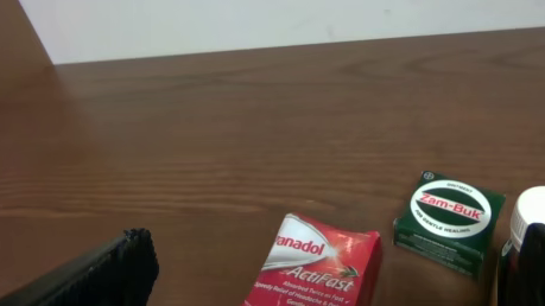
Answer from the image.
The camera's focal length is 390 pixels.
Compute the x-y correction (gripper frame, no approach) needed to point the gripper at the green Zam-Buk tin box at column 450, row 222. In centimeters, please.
8.6 centimeters to the right, 11.5 centimeters down.

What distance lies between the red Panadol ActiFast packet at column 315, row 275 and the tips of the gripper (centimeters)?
Approx. 15.2 centimeters.

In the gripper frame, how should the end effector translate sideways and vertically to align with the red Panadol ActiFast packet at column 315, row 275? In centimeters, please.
0.6 centimeters to the left, 12.0 centimeters down.

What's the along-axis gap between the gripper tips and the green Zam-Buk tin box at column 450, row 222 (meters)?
Approx. 0.134 meters.

